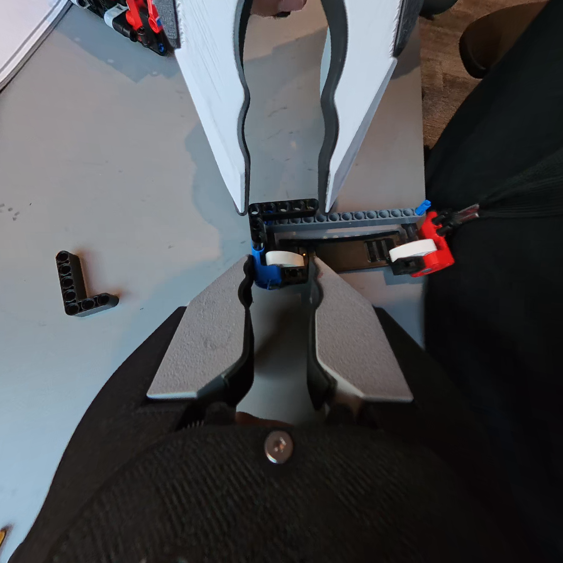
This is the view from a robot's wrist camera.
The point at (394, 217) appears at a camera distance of 14.7 centimetres.
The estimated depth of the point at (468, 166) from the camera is 15.2 centimetres.
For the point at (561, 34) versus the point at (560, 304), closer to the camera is the point at (560, 304).
